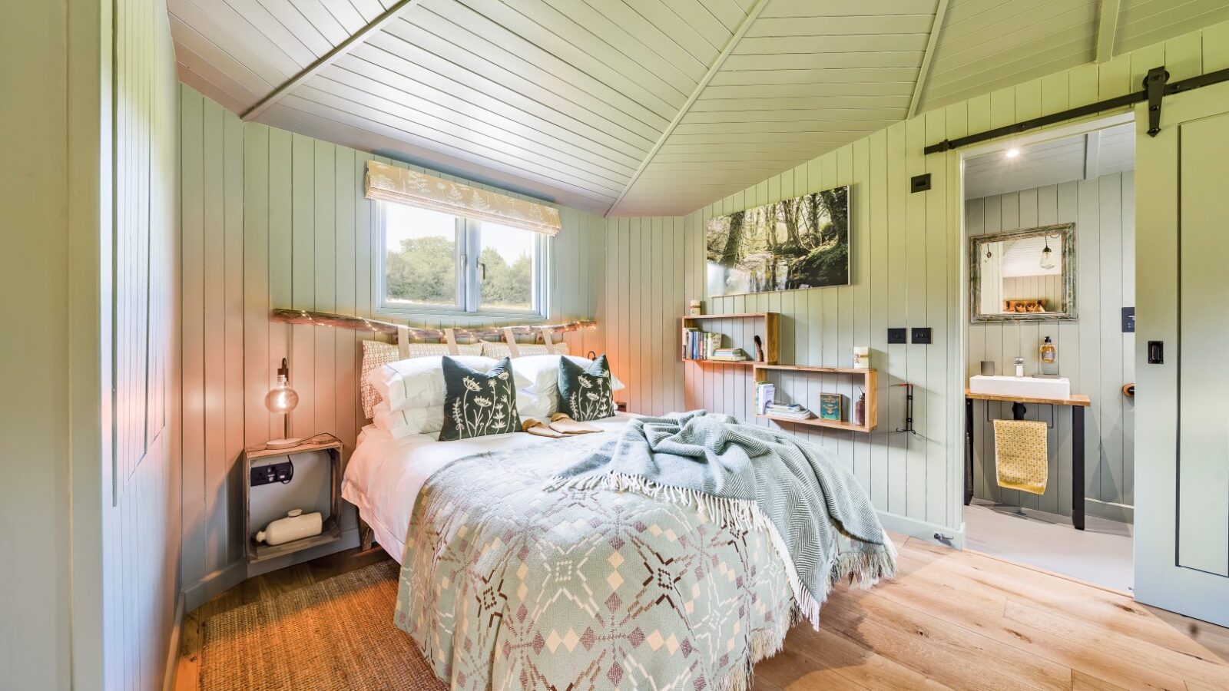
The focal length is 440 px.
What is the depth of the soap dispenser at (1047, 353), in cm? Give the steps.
Edge pixels: (1048, 335), (1048, 376)
Real span: about 30.1 cm
Apparent span = 376 - 335 = 41 px
Distance from the camera = focal length * real span / apparent span = 440 * 30.1 / 41 = 323.0 cm
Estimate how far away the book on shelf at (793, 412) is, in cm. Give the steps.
Edge pixels: (765, 409), (812, 412)
Real span: about 34.4 cm
Apparent span = sqrt((812 - 765)^2 + (412 - 409)^2) = 47 px
Distance from the camera = focal length * real span / apparent span = 440 * 34.4 / 47 = 322.0 cm
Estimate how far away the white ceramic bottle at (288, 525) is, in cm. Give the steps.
Edge pixels: (255, 535), (322, 518)
Real span: about 35.8 cm
Apparent span = sqrt((322 - 255)^2 + (535 - 518)^2) = 69 px
Distance from the camera = focal length * real span / apparent span = 440 * 35.8 / 69 = 228.3 cm
